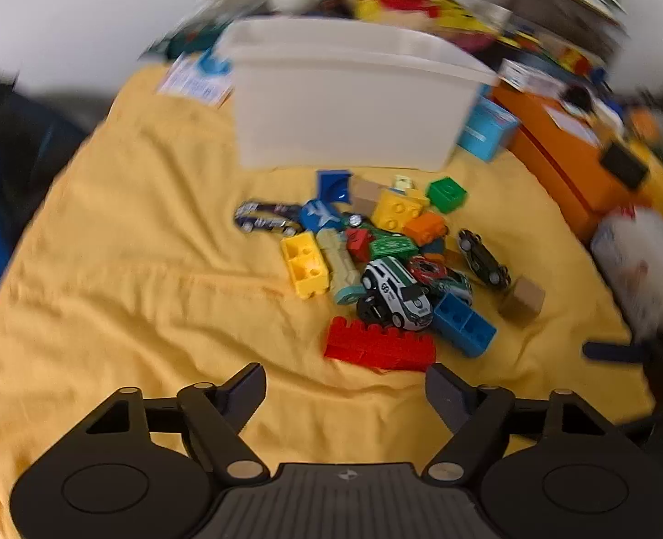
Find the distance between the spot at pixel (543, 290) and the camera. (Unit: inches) That's 11.2 inches.
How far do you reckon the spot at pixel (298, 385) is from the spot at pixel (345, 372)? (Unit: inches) Close to 1.4 inches.
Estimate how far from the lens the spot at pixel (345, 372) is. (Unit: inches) The camera is 8.9 inches from the spot at pixel (345, 372).
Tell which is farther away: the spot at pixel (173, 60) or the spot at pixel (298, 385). Probably the spot at pixel (173, 60).
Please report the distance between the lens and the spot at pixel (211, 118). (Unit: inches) Its depth is about 16.2 inches.
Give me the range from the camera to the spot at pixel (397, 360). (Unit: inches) Somewhere near 8.6 inches.
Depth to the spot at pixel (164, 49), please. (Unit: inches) It's 19.7 inches away.
